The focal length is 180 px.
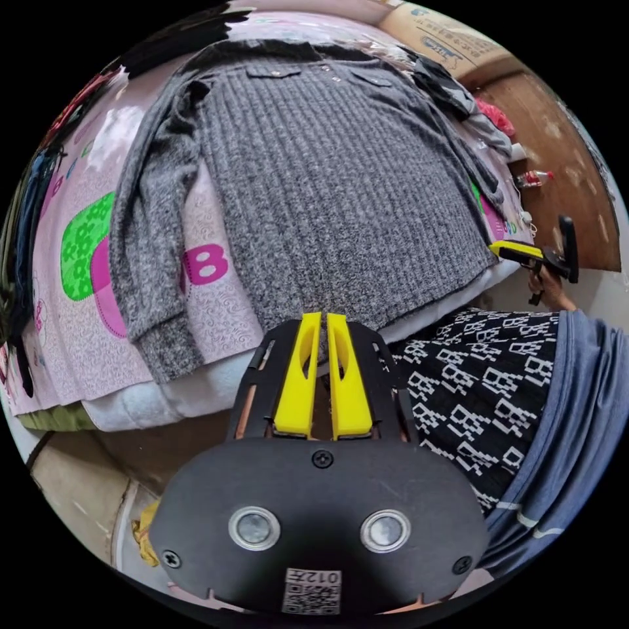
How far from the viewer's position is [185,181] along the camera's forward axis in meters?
0.14

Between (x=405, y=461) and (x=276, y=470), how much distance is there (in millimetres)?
40

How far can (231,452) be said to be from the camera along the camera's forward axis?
0.05 m

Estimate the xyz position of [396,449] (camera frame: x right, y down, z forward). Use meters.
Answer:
(0.025, 0.042, 0.048)

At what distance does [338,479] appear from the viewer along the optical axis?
41 mm

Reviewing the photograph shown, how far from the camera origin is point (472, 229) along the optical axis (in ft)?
0.88

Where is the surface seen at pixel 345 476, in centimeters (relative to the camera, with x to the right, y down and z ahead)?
(0.8, 4.6, 4.2)

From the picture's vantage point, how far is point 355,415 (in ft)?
0.22

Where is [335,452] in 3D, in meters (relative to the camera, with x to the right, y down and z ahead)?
(0.005, 0.041, 0.048)

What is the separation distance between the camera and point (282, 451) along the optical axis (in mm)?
48

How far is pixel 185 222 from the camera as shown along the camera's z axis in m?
0.15

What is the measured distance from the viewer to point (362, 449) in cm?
4.9

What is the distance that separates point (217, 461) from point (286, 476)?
2.2 cm

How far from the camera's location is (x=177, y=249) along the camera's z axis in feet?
0.44
